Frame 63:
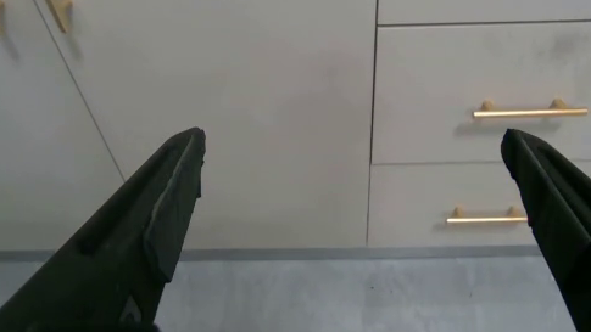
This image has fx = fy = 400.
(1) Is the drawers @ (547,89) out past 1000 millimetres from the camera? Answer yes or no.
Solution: No
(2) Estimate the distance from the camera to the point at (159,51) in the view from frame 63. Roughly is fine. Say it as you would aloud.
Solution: Four hundred seventy-three millimetres
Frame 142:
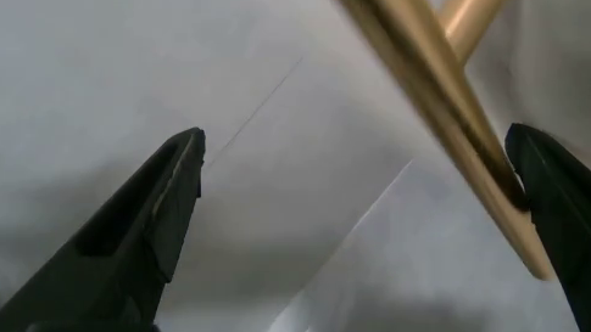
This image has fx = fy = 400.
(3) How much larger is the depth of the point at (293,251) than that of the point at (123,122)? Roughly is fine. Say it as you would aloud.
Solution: Two hundred eighty-seven millimetres
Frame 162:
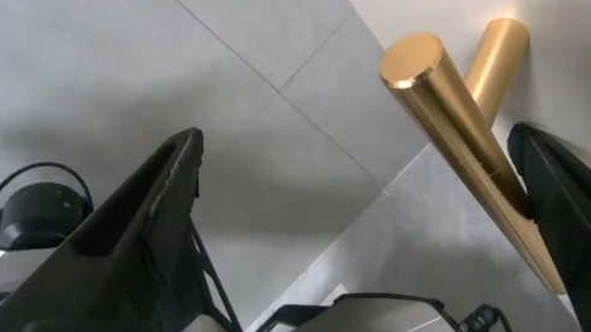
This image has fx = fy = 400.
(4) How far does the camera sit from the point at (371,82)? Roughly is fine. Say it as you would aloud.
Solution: Six hundred sixty millimetres
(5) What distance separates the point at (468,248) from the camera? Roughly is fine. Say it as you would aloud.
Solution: Seven hundred fifty-seven millimetres
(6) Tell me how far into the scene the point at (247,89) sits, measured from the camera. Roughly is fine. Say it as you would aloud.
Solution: Five hundred ninety-seven millimetres
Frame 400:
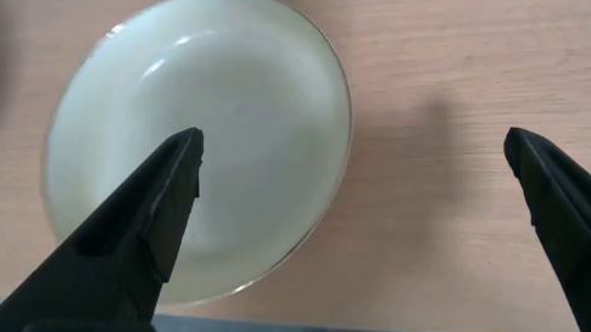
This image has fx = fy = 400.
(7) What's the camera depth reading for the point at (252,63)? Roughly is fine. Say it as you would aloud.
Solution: Two hundred twenty-four millimetres
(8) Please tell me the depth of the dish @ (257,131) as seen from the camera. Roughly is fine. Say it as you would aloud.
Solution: Two hundred thirteen millimetres
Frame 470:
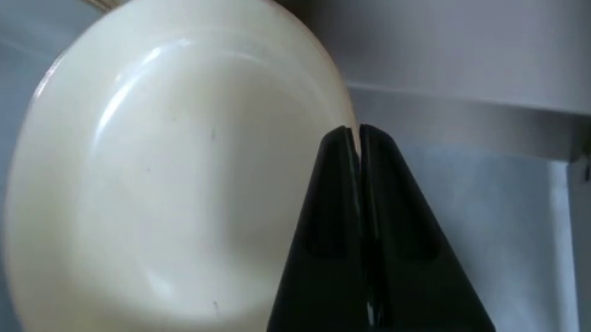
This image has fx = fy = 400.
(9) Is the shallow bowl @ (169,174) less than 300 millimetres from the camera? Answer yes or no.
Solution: Yes
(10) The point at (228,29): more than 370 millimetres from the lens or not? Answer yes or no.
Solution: No
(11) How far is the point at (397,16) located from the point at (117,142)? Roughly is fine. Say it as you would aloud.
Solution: Four hundred twelve millimetres
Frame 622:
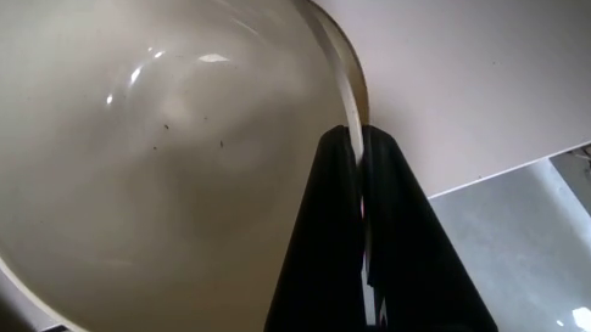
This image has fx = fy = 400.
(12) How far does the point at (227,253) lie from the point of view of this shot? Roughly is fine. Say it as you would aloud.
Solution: One hundred eighty-seven millimetres
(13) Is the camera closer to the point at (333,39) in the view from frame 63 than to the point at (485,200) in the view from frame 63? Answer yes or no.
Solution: Yes
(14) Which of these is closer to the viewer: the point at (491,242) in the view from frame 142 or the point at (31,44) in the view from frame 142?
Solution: The point at (31,44) in the view from frame 142
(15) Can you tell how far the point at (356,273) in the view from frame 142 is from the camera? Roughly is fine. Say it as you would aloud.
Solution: Eight hundred eighty-three millimetres
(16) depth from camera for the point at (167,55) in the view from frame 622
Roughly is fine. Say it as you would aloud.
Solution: One hundred seventy-five millimetres
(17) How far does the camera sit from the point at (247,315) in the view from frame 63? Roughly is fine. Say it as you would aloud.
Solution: Seven hundred sixty-four millimetres
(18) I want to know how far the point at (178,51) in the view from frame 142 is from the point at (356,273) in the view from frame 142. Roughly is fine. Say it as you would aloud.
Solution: Six hundred twelve millimetres
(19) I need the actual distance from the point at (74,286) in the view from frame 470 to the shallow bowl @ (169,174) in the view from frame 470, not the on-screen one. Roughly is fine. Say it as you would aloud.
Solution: Fifty-eight millimetres
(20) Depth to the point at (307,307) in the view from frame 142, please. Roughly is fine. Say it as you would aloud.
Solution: Nine hundred seven millimetres
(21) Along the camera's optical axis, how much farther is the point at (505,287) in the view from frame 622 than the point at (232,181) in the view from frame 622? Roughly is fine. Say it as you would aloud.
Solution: Three hundred twenty-four millimetres
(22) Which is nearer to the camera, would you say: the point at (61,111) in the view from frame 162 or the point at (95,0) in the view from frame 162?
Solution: The point at (95,0) in the view from frame 162
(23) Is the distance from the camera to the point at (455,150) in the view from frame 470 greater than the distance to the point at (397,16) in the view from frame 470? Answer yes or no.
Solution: Yes
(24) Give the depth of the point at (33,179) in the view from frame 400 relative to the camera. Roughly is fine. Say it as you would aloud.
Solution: Two hundred forty-three millimetres
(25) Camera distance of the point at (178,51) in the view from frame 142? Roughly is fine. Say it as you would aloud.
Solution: Four hundred eighty-six millimetres
